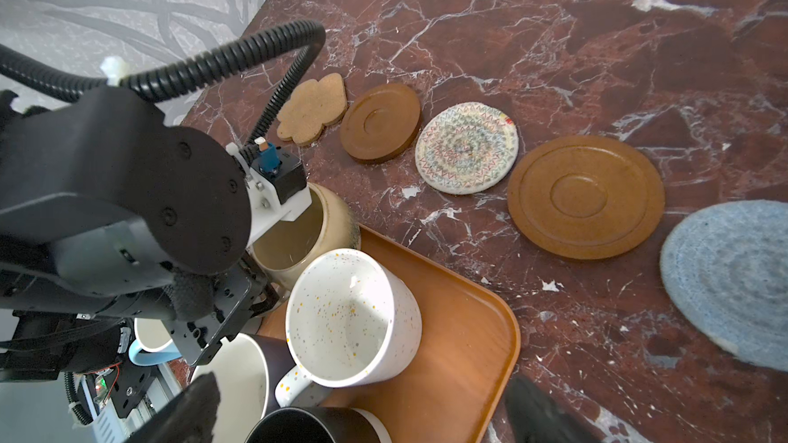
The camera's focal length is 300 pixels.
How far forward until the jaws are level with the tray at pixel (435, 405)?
Roughly 97 mm.
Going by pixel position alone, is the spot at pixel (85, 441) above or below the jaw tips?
Below.
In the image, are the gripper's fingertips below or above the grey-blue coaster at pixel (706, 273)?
Below.
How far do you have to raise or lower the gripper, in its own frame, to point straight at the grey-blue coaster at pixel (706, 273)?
Down by 39 mm.
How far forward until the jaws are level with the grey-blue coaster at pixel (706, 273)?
Roughly 106 mm.
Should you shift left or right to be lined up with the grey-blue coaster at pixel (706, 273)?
Right.
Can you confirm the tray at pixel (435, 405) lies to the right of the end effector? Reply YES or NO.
YES.
